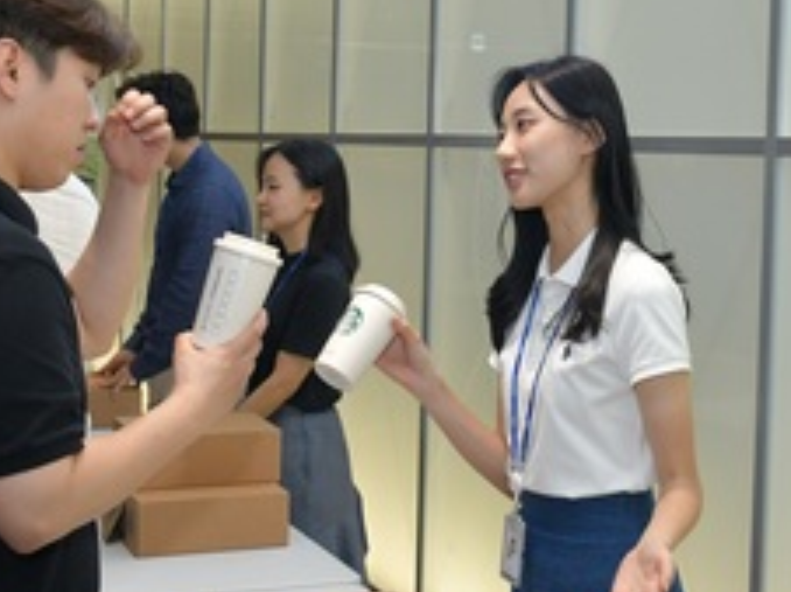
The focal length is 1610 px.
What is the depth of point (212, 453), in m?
3.260
